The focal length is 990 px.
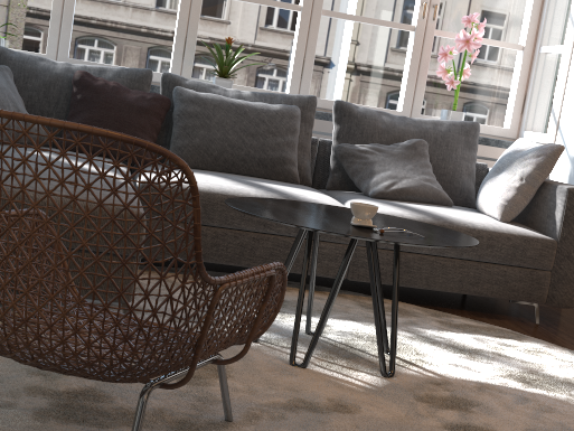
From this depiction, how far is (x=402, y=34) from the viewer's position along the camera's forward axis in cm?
5498

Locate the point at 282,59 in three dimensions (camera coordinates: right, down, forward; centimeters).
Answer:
(-27, -916, 5857)

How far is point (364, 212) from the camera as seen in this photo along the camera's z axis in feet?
10.2

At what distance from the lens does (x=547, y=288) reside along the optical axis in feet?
14.9

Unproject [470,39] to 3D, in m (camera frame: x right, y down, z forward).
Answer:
(1.04, -0.99, 5.61)

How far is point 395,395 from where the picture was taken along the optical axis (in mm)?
2948

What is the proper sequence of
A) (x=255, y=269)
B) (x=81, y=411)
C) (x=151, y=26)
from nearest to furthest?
1. (x=255, y=269)
2. (x=81, y=411)
3. (x=151, y=26)

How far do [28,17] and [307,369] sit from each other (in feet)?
199

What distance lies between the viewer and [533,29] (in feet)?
19.5

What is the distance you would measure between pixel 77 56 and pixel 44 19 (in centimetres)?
302

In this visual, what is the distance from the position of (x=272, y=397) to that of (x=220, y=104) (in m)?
2.45

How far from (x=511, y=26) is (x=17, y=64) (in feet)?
169

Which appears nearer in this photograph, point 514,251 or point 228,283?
point 228,283

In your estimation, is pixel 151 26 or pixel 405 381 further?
pixel 151 26

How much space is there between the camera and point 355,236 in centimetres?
286

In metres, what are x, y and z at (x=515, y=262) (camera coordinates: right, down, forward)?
(1.04, 0.21, 4.49)

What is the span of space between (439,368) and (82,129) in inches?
74.5

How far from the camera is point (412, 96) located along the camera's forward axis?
5877 mm

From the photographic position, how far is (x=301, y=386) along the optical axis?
2879mm

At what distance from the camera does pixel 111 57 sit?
60.0 m

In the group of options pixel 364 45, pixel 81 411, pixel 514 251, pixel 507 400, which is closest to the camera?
pixel 81 411

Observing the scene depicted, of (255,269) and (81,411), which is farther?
(81,411)

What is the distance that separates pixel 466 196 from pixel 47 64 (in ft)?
7.39
